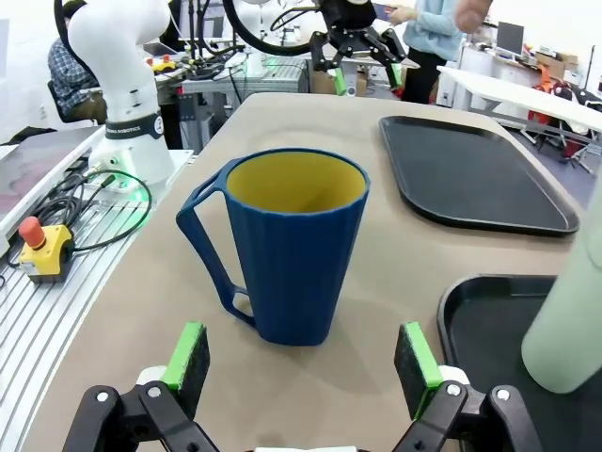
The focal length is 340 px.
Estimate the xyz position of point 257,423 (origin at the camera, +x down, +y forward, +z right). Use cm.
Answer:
(11.3, 18.0, -2.7)

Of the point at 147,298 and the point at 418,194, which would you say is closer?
the point at 147,298

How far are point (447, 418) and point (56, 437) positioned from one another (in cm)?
22.9

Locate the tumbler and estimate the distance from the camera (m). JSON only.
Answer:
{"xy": [574, 321], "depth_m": 0.154}

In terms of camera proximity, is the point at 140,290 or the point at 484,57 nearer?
the point at 140,290

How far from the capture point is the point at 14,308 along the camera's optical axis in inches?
15.47

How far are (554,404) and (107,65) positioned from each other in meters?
0.736

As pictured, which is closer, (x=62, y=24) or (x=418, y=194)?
(x=418, y=194)

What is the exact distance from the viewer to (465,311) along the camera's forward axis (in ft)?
0.816

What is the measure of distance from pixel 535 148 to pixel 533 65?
97.0 cm

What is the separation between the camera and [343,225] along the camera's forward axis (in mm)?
160

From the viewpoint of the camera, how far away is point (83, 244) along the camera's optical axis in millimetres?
519

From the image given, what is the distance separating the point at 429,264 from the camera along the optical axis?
298mm

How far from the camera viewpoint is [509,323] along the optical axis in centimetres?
23.6

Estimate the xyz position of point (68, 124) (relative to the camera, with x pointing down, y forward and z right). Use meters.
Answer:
(-0.953, 2.336, -2.028)

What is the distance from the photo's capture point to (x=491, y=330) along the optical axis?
0.758 ft

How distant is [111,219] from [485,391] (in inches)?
25.20

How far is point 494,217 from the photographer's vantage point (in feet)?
1.180

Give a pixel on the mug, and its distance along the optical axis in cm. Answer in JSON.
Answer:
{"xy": [296, 245], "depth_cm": 15.9}
